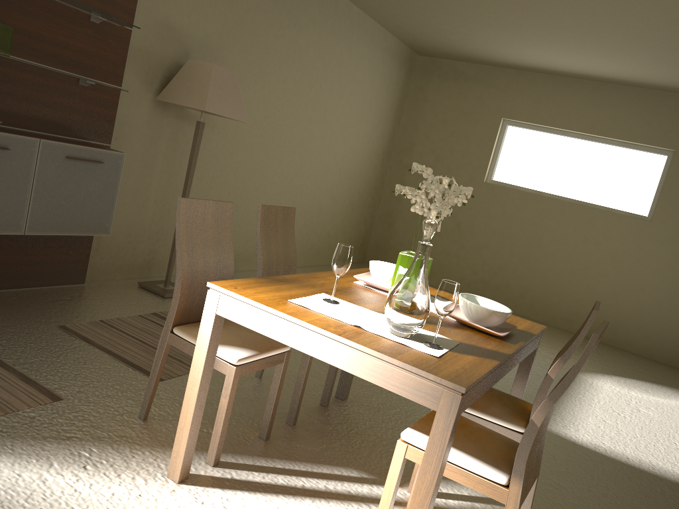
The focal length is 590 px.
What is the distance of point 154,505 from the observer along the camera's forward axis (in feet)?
6.83

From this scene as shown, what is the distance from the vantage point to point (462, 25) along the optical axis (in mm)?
6119

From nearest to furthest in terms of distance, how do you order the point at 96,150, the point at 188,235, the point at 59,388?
the point at 188,235 → the point at 59,388 → the point at 96,150

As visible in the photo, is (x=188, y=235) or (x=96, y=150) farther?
(x=96, y=150)

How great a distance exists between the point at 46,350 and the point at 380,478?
1.85 meters

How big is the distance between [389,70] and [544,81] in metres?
1.94

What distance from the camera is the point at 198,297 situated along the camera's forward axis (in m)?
2.62

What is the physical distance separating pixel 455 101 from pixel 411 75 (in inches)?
28.9

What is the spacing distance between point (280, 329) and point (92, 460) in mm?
950

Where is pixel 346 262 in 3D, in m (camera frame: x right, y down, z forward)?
(0.03, 0.03, 2.25)

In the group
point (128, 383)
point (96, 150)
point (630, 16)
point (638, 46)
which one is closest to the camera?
point (128, 383)

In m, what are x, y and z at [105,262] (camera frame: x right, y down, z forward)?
(-1.79, 0.06, 4.49)

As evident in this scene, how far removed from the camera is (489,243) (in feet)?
25.2

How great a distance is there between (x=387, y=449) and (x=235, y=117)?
270 centimetres

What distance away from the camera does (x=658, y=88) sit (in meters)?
6.65

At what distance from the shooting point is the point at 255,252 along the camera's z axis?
6.15 meters

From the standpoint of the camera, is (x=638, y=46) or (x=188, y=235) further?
(x=638, y=46)

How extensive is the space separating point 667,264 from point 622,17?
3.19 meters

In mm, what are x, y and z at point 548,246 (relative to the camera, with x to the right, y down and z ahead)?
(2612, -95, 7342)

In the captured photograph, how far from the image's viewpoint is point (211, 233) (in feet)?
8.80

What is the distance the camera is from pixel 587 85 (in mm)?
7097

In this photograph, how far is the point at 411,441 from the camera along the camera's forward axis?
204 centimetres

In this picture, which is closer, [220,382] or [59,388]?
[59,388]
